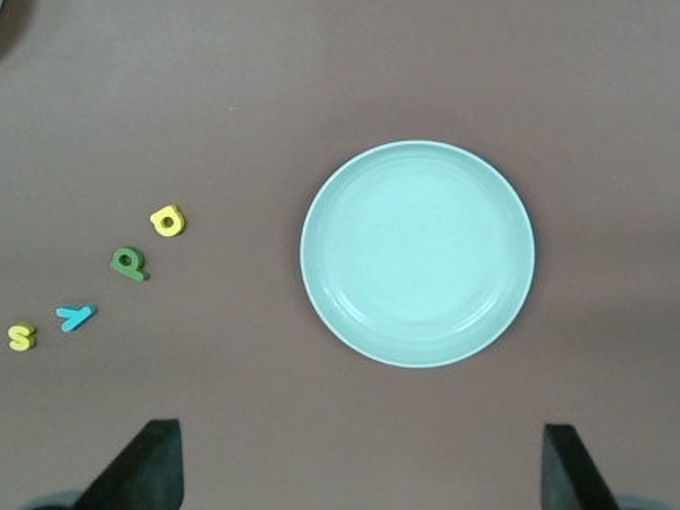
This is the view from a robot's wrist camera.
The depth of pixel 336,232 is 0.541 meters.
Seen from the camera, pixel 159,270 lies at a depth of 0.583 meters.
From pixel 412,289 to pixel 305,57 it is 0.222 meters.
